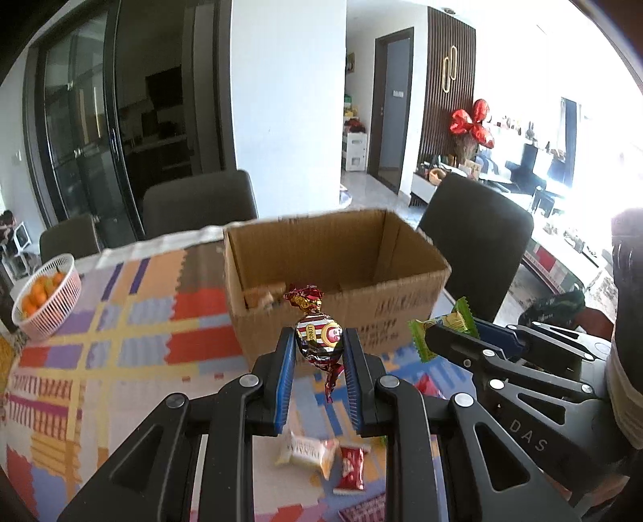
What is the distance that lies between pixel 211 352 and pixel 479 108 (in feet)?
9.940

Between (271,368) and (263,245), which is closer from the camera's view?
(271,368)

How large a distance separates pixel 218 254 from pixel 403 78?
3533 mm

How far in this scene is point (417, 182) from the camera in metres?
2.228

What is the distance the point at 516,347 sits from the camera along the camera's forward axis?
0.364 feet

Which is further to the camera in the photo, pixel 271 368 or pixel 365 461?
pixel 365 461

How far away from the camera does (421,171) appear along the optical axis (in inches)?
84.64

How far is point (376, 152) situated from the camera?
323.6 centimetres

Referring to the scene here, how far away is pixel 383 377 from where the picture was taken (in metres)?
0.077

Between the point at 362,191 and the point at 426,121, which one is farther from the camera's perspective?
the point at 362,191

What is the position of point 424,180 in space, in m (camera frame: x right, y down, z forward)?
(1.016, -0.891, 2.091)

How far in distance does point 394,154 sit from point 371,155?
0.327 metres

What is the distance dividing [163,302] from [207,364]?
177 mm

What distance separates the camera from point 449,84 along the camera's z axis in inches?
64.16

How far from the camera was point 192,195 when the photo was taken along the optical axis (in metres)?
0.657

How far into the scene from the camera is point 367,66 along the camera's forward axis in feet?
8.263

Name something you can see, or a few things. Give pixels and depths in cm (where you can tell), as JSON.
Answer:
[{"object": "round foil-wrapped candy", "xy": [318, 341], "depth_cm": 11.3}, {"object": "white packet", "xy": [308, 452], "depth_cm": 20.5}, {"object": "open cardboard box", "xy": [342, 317]}, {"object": "red packet", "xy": [352, 470], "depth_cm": 19.3}]

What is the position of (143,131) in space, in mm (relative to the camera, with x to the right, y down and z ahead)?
(-2435, -1972, 2360)
